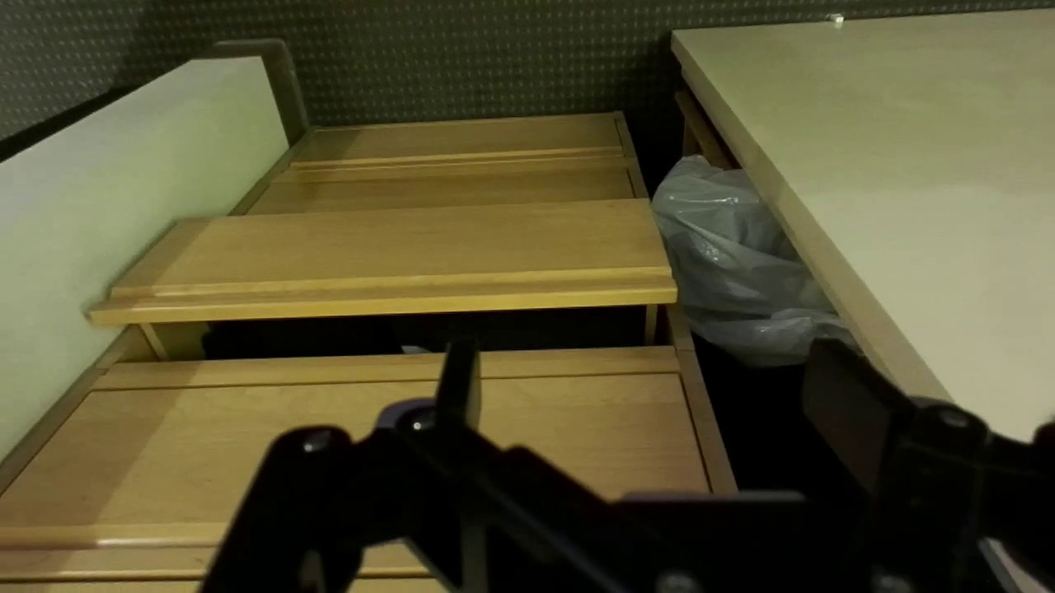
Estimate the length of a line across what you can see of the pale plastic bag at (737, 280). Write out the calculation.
Actual size ≈ 29.3 cm
Opposite edges: (668, 175), (793, 363)
Apparent size = √((793 − 668)² + (363 − 175)²) = 226 px
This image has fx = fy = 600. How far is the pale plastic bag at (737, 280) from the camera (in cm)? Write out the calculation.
Depth = focal length × actual size / apparent size = 600 × 29.3 / 226 = 77.8 cm
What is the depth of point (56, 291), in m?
0.617
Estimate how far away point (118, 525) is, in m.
0.486
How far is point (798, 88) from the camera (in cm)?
80.1
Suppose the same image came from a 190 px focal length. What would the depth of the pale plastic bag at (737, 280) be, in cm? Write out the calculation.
Depth = focal length × actual size / apparent size = 190 × 29.3 / 226 = 24.6 cm
